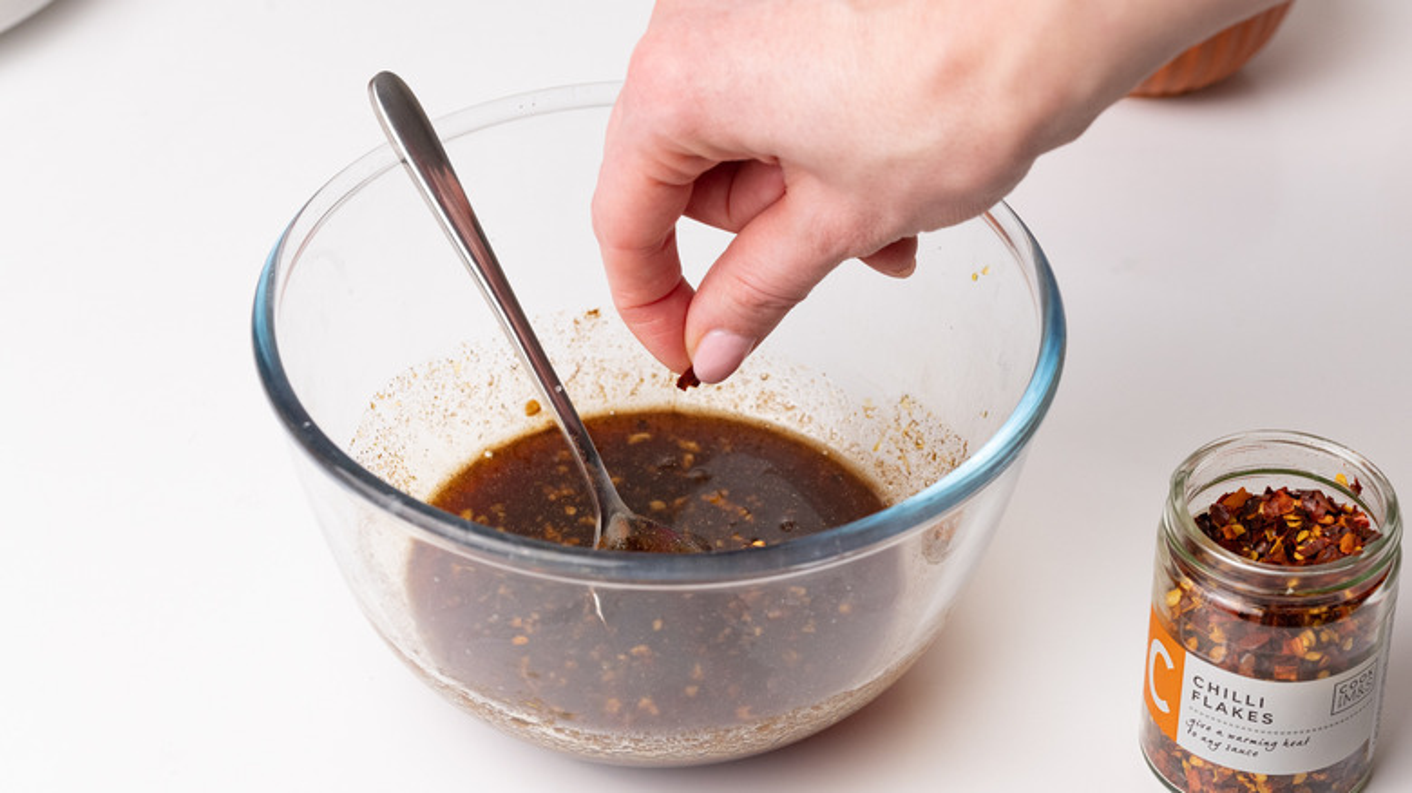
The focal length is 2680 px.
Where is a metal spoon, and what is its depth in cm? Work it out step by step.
Position in the image: (509, 312)
Edges: (375, 76), (658, 551)
Span in the image = √((658 − 375)² + (551 − 76)²) = 553 px
Real span ≈ 13.7 cm
Distance from the camera = focal length × real span / span in the image = 2680 × 13.7 / 553 = 66.4 cm
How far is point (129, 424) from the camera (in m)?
0.755
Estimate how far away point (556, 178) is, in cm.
74.5
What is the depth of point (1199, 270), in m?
0.790
